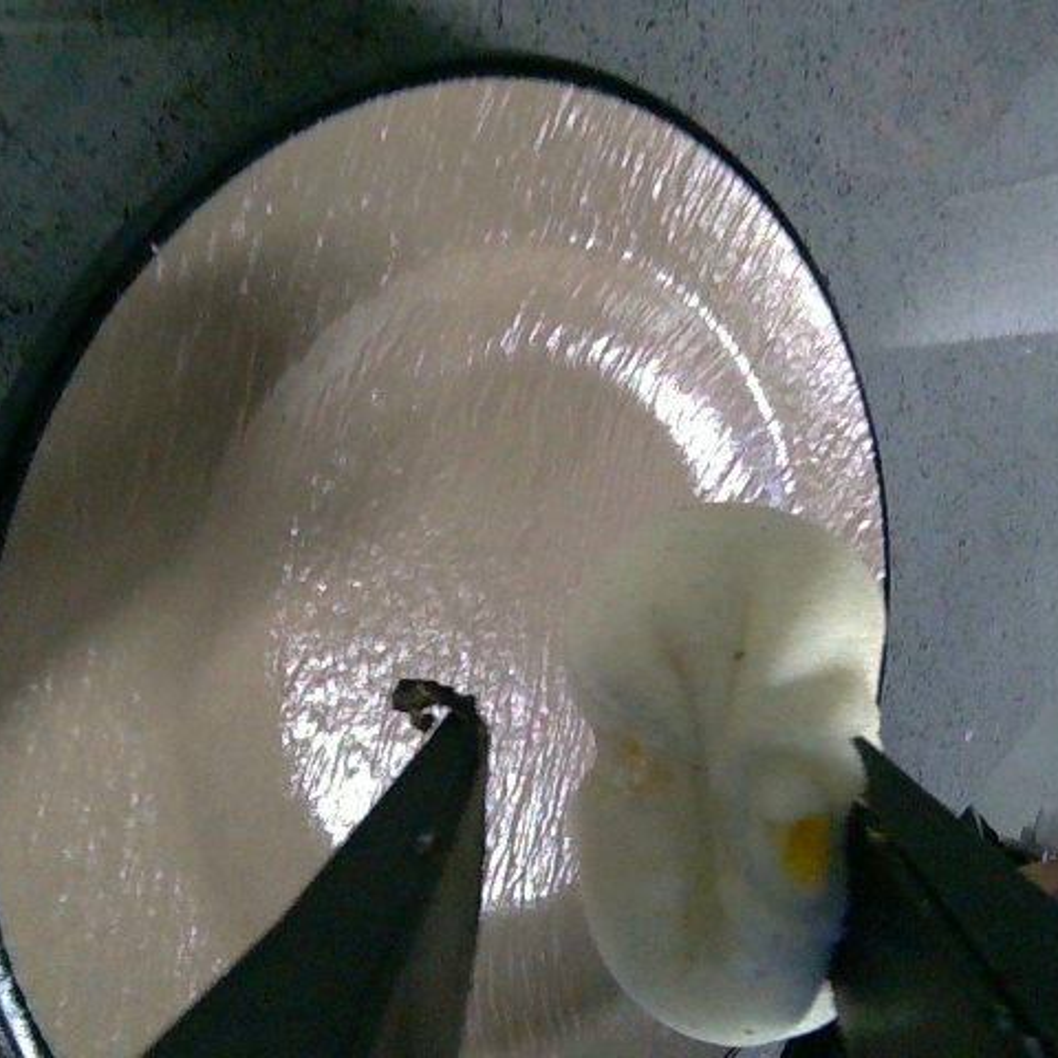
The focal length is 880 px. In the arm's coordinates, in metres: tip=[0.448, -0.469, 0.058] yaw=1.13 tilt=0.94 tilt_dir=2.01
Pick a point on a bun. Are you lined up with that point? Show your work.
Bun: at (721, 774)
Spot straight below the gripper: (622, 727)
Offset right in the image ≈ -0.003 m
Offset up in the image ≈ -0.004 m
Image right, in the arm's axes = (cos(yaw), sin(yaw)) = (cos(1.13), sin(1.13)) = (0.427, 0.904)
Image up, in the arm's axes = (-sin(yaw), cos(yaw)) = (-0.904, 0.427)
Move = offset right × image right + offset up × image up = -0.003 × (0.427, 0.904) + (-0.004) × (-0.904, 0.427) = (0.002, -0.004) m
Goal = tip + move = (0.448, -0.469) + (0.002, -0.004) = (0.450, -0.473) m
Length of the move = √(0.002² + (-0.004)²) = 0.004 m
Lined up (within 0.02 m)? 0.004 < 0.02, so yes
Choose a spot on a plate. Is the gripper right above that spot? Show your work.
Plate: at (283, 552)
Spot straight below the gripper: (622, 727)
Offset right in the image ≈ -0.011 m
Offset up in the image ≈ 0.025 m
Image right, in the arm's axes = (cos(yaw), sin(yaw)) = (cos(1.13), sin(1.13)) = (0.427, 0.904)
Image up, in the arm's axes = (-sin(yaw), cos(yaw)) = (-0.904, 0.427)
Move = offset right × image right + offset up × image up = -0.011 × (0.427, 0.904) + 0.025 × (-0.904, 0.427) = (-0.027, 0.001) m
Goal = tip + move = (0.448, -0.469) + (-0.027, 0.001) = (0.421, -0.468) m
Length of the move = √((-0.027)² + 0.001²) = 0.027 m
Lined up (within 0.02 m)? 0.027 ≥ 0.02, so no
